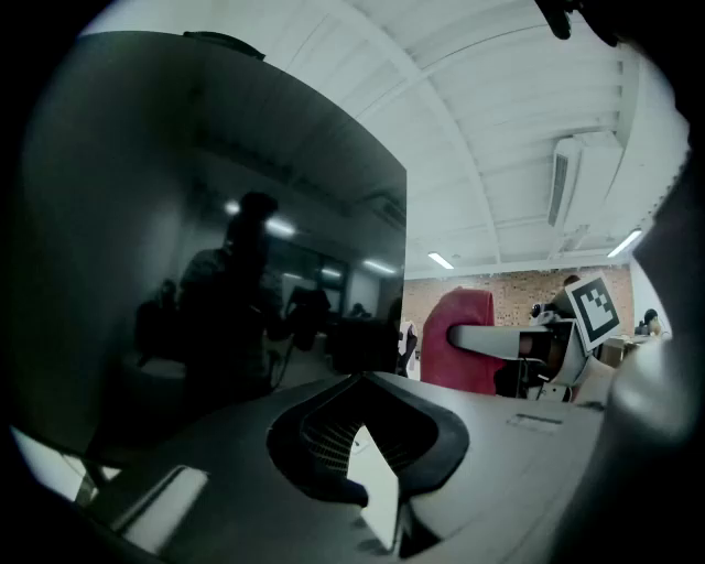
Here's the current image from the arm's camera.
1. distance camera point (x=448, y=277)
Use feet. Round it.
14 feet
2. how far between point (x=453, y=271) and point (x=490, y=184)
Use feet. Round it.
10 feet
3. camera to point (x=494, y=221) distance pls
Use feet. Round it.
7 feet
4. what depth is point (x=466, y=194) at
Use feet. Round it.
6 feet
